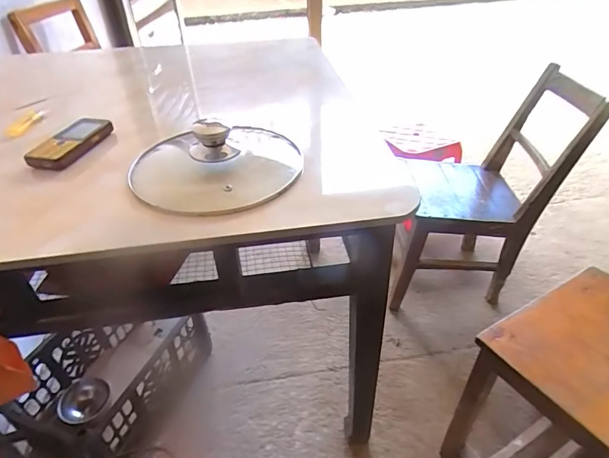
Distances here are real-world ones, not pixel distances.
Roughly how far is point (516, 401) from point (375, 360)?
0.392 m

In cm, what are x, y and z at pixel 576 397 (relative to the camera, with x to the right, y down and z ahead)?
(38.7, 23.9, 57.6)

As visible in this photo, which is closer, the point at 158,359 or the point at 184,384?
the point at 158,359

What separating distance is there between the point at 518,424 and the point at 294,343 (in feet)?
1.890

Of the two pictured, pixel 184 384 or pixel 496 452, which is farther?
pixel 184 384

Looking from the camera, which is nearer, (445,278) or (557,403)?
(557,403)

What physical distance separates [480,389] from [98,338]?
35.06 inches

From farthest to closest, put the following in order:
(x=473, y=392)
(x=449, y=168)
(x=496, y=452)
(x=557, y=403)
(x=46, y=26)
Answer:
1. (x=46, y=26)
2. (x=449, y=168)
3. (x=496, y=452)
4. (x=473, y=392)
5. (x=557, y=403)

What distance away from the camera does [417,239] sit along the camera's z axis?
1.070 meters

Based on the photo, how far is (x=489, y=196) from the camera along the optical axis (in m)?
1.113

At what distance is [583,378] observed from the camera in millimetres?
603

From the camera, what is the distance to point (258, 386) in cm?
104.9

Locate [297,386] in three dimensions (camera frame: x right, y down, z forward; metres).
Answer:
(-0.018, 0.402, 1.036)

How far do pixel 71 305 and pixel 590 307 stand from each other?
33.50 inches

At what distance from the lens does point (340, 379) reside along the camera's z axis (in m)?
1.045

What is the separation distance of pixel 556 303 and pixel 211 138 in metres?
0.661

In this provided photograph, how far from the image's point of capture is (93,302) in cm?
58.5

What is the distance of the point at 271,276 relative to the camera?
0.616m

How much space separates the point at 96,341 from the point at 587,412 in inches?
40.45

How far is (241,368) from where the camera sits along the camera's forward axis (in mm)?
1090

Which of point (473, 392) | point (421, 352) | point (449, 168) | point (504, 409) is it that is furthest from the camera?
point (449, 168)

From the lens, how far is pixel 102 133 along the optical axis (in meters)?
0.599

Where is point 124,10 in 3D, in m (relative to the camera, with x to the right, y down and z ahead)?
(-0.874, -1.058, 1.968)
